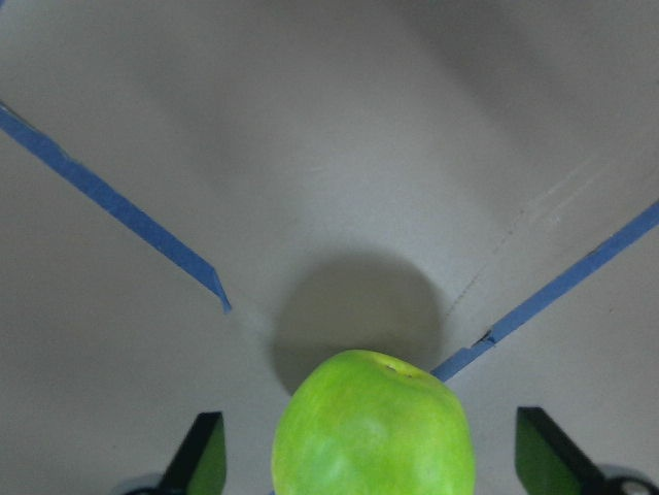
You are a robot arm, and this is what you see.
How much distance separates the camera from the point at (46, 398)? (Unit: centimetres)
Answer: 23.4 centimetres.
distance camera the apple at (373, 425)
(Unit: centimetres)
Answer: 16.9 centimetres.
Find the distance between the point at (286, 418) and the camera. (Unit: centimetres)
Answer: 19.5 centimetres.
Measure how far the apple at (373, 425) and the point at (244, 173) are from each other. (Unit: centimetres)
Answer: 10.5 centimetres.
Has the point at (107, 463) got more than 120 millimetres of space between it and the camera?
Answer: Yep.
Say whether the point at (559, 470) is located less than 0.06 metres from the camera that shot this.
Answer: Nope.
